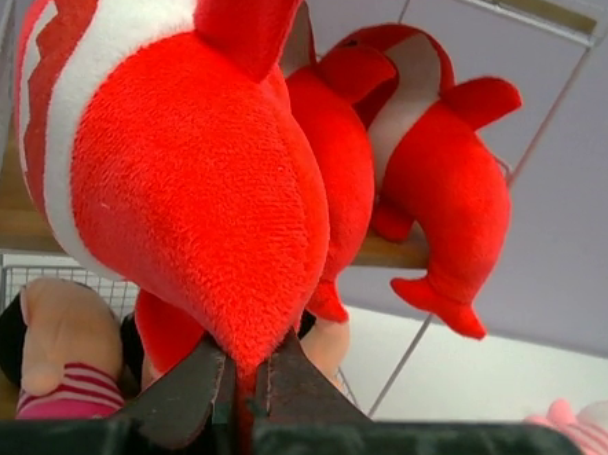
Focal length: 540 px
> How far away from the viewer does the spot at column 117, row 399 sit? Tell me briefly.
The spot at column 117, row 399 sits 40.5 centimeters from the camera.
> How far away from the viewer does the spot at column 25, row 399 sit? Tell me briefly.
The spot at column 25, row 399 sits 37.4 centimeters from the camera.
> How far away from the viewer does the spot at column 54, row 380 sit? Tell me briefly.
The spot at column 54, row 380 sits 37.5 centimeters from the camera.
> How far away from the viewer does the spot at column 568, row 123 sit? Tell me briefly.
The spot at column 568, row 123 sits 63.9 centimeters from the camera.
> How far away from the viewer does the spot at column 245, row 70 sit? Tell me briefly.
The spot at column 245, row 70 sits 13.5 centimeters from the camera.
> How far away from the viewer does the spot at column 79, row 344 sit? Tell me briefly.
The spot at column 79, row 344 sits 40.6 centimeters from the camera.
